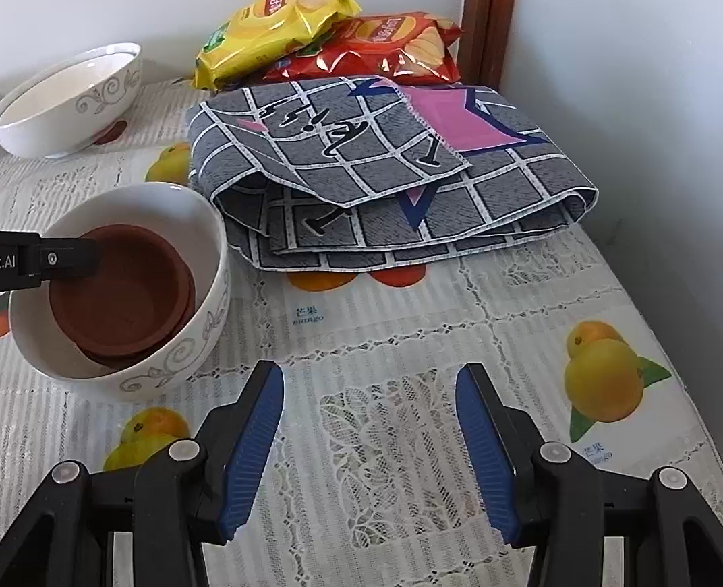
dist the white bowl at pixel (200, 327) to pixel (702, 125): 39.4 cm
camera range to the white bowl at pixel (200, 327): 16.2 cm
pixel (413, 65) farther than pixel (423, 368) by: 12.2 cm
